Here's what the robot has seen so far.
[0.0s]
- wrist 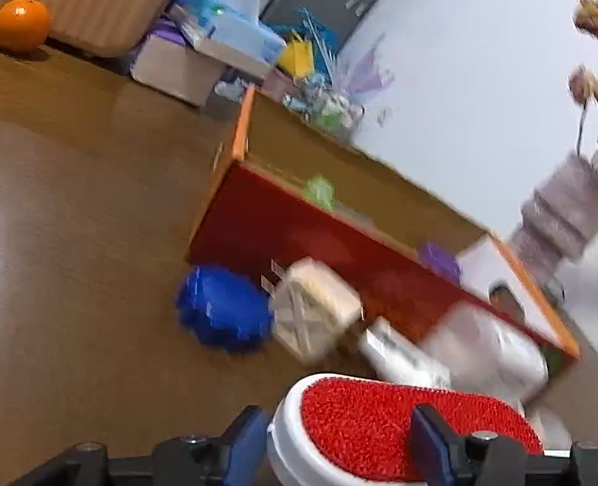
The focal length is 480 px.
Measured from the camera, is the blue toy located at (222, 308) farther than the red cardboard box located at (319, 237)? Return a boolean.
False
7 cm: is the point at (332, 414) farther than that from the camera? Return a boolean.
True
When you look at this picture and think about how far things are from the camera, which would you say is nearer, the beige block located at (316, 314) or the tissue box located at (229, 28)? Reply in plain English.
Of the beige block located at (316, 314) and the tissue box located at (229, 28), the camera is closer to the beige block.
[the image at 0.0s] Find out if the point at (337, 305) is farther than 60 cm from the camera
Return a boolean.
False
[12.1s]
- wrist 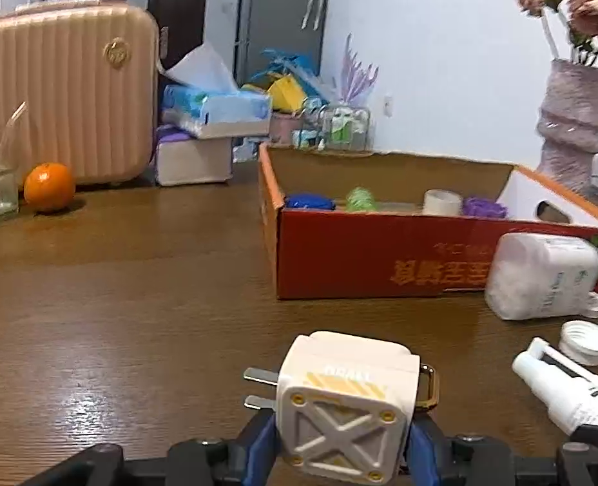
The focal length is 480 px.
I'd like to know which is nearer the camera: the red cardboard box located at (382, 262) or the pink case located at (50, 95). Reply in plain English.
Between the red cardboard box located at (382, 262) and the pink case located at (50, 95), the lens is nearest to the red cardboard box.
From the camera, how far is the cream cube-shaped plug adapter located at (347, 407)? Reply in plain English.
The estimated depth of the cream cube-shaped plug adapter located at (347, 407) from the camera is 13.3 cm.
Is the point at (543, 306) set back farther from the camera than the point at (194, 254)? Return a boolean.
False
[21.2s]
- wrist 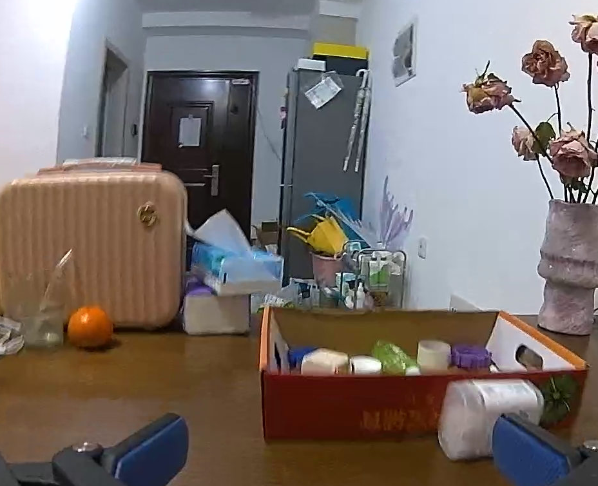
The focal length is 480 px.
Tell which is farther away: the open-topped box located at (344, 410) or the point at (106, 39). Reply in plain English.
Between the open-topped box located at (344, 410) and the point at (106, 39), the greater distance from the camera belongs to the point at (106, 39).
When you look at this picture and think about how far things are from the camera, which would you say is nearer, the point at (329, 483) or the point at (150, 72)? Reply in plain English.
Of the point at (150, 72) and the point at (329, 483), the one nearer the lens is the point at (329, 483).
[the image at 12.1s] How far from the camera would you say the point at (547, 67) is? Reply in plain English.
The point at (547, 67) sits 105.8 cm from the camera.
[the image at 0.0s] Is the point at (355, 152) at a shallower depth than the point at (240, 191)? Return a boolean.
False
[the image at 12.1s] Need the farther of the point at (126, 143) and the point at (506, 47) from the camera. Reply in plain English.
Between the point at (126, 143) and the point at (506, 47), the greater distance from the camera belongs to the point at (506, 47).
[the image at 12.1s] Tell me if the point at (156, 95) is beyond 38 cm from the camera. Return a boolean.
True
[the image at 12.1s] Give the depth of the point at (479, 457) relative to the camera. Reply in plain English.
The distance from the camera to the point at (479, 457) comes out to 8.9 cm.
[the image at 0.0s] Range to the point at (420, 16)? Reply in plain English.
The camera is separated from the point at (420, 16) by 211.3 cm.
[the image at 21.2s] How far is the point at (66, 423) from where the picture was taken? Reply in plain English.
The point at (66, 423) appears at a camera distance of 40.1 cm.
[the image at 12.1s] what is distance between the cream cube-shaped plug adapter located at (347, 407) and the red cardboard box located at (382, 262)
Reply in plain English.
Straight-line distance, the cream cube-shaped plug adapter located at (347, 407) to the red cardboard box located at (382, 262): 22.1 cm.
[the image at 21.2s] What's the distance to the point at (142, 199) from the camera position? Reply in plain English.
The z-distance from the camera to the point at (142, 199) is 65.6 cm.
